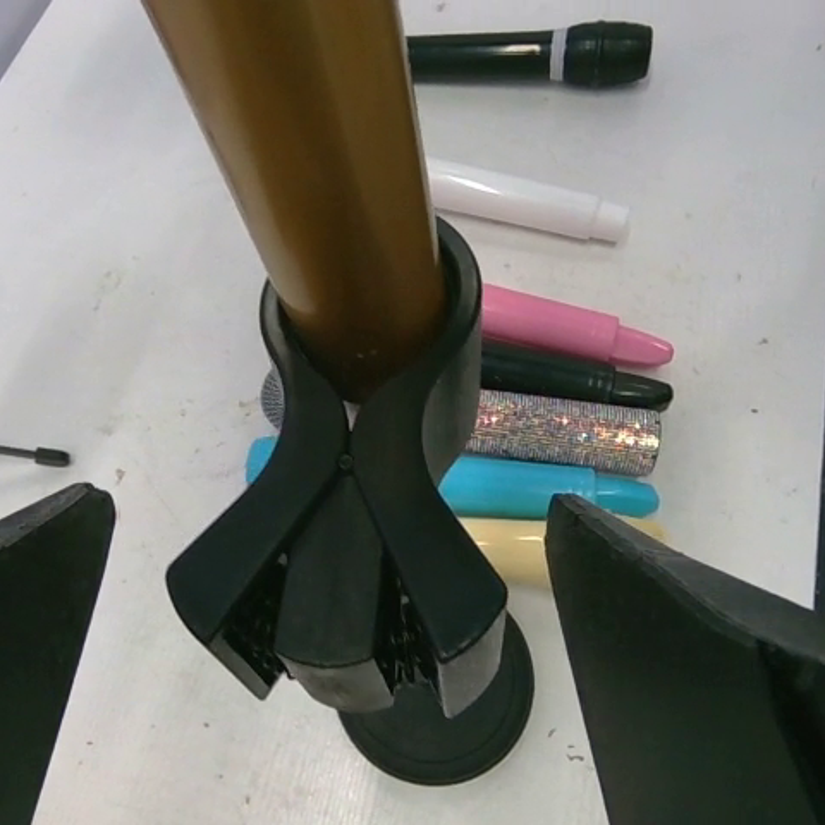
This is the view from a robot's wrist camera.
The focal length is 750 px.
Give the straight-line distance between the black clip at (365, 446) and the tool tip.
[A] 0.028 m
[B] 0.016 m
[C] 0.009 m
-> A
